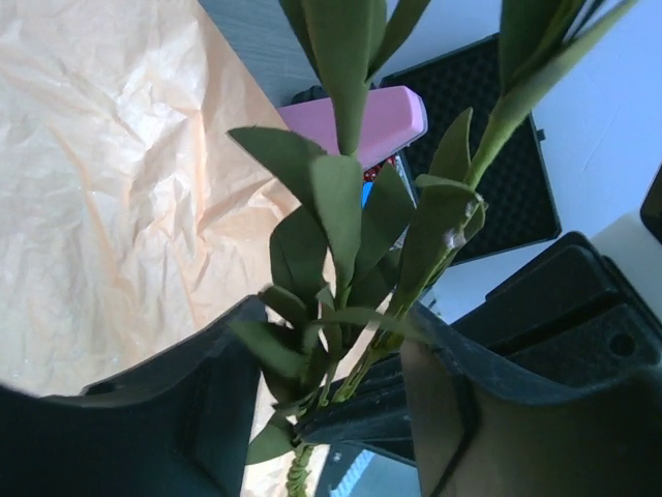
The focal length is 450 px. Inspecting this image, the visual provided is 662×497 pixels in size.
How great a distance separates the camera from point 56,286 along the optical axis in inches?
11.78

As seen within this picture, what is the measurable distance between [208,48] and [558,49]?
1.254 feet

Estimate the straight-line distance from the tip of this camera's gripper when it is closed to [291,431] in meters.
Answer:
0.05

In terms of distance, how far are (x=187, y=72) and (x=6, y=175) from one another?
17.3 centimetres

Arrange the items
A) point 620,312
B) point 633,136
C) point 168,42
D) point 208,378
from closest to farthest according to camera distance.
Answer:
point 208,378 < point 620,312 < point 168,42 < point 633,136

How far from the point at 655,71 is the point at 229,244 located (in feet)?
2.11

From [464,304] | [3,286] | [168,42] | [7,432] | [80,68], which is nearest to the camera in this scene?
[7,432]

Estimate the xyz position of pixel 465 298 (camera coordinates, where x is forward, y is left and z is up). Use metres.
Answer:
(0.857, -0.261, -0.097)

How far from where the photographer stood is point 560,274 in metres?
0.16

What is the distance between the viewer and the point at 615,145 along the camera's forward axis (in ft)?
2.19

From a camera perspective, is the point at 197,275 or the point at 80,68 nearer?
the point at 80,68

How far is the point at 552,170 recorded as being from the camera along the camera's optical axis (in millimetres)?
717

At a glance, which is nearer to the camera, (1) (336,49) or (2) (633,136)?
(1) (336,49)

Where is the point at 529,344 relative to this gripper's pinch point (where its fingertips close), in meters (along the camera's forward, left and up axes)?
(0.012, -0.073, -0.016)

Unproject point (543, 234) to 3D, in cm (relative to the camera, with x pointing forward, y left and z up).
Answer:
(71.6, -34.5, 2.3)

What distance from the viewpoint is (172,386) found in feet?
0.23

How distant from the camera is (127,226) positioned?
13.82 inches

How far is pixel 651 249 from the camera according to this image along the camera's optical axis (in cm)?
16.0

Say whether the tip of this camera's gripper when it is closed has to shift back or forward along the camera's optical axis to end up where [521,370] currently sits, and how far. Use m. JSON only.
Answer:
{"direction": "back", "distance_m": 0.063}

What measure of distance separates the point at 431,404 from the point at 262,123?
13.94 inches

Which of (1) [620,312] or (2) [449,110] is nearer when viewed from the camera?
(1) [620,312]

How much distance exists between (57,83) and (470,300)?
740 millimetres

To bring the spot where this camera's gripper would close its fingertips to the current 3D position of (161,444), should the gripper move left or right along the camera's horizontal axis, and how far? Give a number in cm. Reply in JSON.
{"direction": "left", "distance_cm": 2.2}

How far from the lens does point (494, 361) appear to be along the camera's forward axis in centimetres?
8.9

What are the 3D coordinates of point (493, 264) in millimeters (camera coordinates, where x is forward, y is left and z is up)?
(807, -297, -29)

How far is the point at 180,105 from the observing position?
39.2 cm

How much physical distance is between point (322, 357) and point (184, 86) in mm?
335
